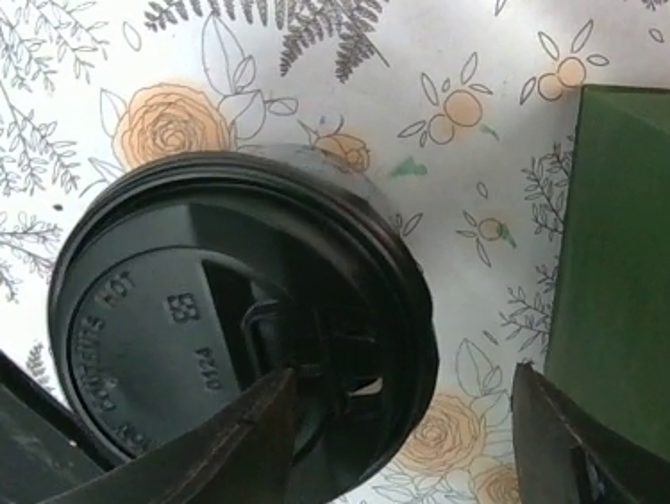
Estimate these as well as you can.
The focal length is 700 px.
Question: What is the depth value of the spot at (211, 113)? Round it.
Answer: 24 cm

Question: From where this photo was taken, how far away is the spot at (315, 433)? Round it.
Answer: 16 cm

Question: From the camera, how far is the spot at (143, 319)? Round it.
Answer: 16 cm

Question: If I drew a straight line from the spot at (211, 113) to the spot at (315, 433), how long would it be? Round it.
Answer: 13 cm

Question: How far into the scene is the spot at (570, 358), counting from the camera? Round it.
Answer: 22 cm

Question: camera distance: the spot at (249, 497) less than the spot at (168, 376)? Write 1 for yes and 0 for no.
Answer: 1

